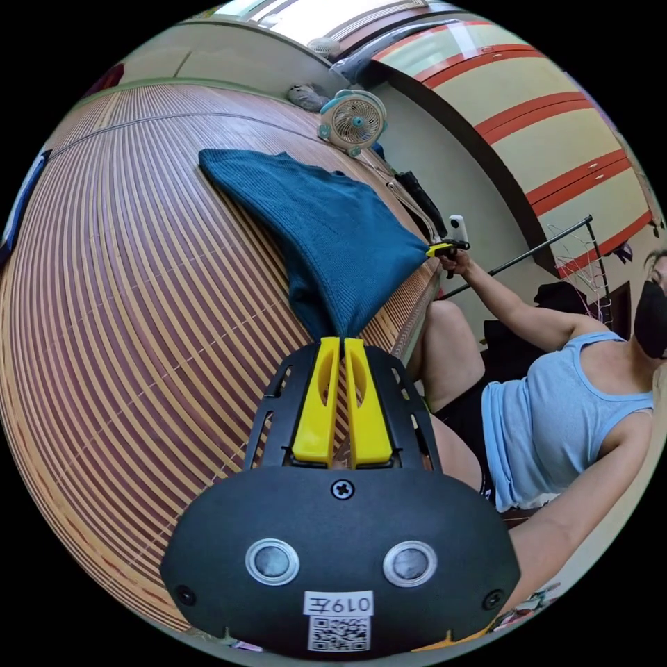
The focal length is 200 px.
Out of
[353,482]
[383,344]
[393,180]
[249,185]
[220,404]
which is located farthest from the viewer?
[393,180]

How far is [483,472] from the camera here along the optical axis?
16.16 inches

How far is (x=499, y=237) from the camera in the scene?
4.808 feet

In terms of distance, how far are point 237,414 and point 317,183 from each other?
53.4 cm

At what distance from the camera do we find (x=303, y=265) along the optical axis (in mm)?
258

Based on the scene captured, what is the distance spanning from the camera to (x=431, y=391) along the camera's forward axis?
0.773 meters

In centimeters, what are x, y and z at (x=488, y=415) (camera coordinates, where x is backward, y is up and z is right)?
(-52.2, -26.3, 51.8)

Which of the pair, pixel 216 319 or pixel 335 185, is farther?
pixel 335 185

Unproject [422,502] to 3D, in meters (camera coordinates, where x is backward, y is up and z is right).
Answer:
(-0.042, -0.048, 0.025)

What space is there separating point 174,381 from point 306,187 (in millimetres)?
457

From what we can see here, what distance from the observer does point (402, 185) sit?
3.459ft

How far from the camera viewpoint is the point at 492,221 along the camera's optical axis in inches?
56.00

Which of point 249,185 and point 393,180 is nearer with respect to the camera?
point 249,185

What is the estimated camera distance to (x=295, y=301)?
0.272 m

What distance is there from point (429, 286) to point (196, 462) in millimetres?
908

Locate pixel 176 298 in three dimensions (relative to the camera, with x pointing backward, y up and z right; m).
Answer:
(-0.170, 0.045, -0.179)

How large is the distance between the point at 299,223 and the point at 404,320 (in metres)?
0.379

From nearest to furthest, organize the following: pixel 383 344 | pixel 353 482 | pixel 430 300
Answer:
pixel 353 482 < pixel 383 344 < pixel 430 300

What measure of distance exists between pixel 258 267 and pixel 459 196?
2316 mm

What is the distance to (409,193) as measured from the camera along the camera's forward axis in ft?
3.524

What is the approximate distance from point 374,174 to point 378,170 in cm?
26.0

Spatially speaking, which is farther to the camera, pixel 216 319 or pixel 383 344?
pixel 383 344

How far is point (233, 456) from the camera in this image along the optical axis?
162 millimetres
